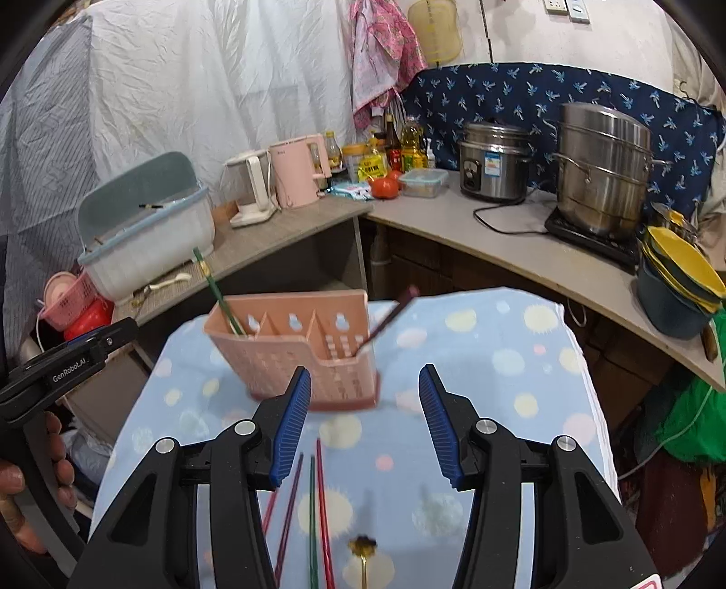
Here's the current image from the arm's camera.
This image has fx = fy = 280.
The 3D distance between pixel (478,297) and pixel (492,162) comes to 53.0 centimetres.
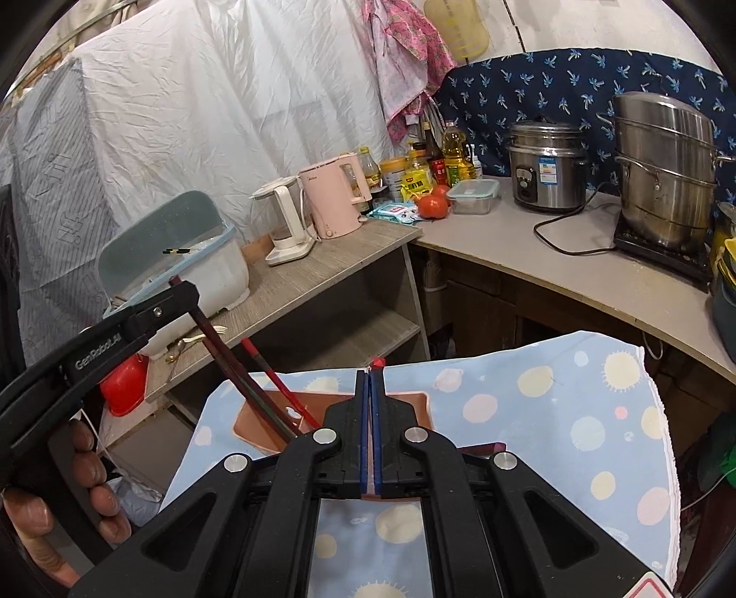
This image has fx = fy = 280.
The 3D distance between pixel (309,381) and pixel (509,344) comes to 67.3 centimetres.
